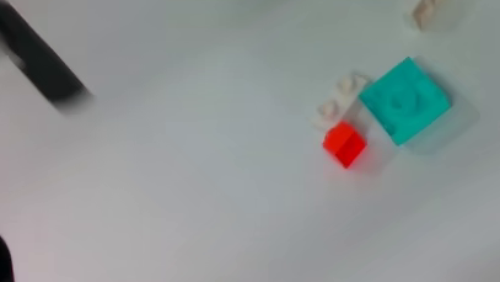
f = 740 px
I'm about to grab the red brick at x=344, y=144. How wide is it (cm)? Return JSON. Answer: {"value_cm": 1.9}
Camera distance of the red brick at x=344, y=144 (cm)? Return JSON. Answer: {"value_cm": 34.0}
